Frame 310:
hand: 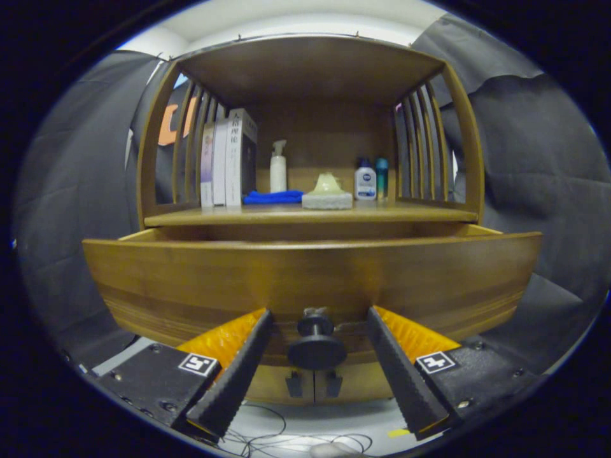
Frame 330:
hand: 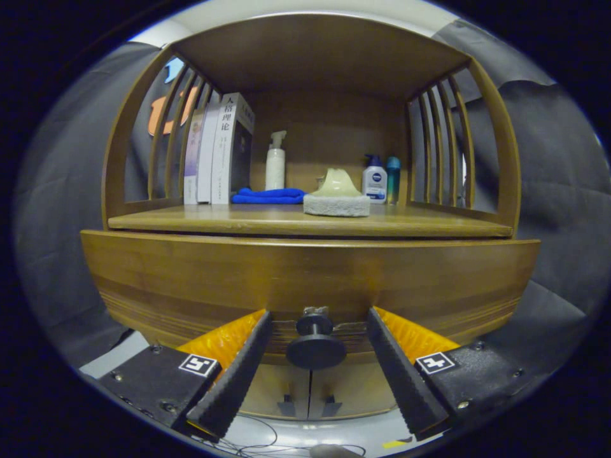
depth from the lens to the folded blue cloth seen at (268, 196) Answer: About 16.4 inches.
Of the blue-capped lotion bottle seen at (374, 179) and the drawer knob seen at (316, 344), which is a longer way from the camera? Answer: The blue-capped lotion bottle.
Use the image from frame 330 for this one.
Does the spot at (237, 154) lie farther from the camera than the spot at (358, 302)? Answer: Yes.
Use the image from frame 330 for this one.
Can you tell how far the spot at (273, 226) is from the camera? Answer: About 5.6 inches.
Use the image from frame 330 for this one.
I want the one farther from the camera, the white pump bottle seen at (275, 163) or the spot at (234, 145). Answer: The white pump bottle seen at (275, 163).
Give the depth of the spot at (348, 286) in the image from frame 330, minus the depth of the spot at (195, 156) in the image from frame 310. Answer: -10.6 inches.
